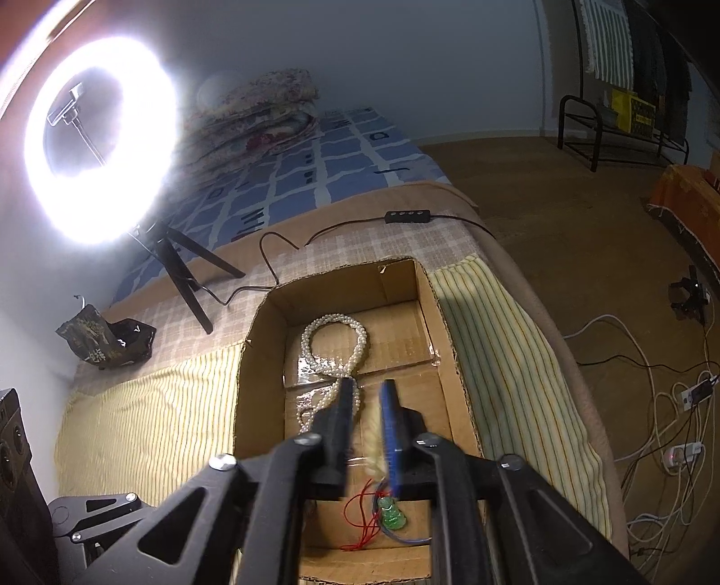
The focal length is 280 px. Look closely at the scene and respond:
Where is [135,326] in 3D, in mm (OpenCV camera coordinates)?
(-391, 24, 359)

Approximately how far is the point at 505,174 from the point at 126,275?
159.1cm

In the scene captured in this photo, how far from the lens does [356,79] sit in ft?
3.455

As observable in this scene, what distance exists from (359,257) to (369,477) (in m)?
0.273

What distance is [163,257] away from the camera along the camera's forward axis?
1.017 feet

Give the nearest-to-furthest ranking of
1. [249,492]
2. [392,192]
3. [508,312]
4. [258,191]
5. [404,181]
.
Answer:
[249,492] → [508,312] → [392,192] → [404,181] → [258,191]

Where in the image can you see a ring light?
(101, 140)

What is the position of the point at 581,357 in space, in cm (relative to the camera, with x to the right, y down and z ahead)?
(52.5, 10.6, 50.5)

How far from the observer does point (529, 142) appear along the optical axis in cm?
123.5

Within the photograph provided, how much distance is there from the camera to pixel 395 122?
1275 millimetres

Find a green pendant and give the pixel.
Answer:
(393, 515)

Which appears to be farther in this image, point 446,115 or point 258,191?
point 446,115

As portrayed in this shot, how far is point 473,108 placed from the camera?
120.5 cm

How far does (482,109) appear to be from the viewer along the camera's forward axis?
3.951 feet

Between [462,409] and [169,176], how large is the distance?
1.233 metres

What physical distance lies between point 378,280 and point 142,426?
1.292ft

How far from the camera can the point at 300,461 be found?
2.74 inches

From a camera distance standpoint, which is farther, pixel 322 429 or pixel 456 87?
pixel 456 87

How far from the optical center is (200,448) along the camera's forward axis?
0.251 metres
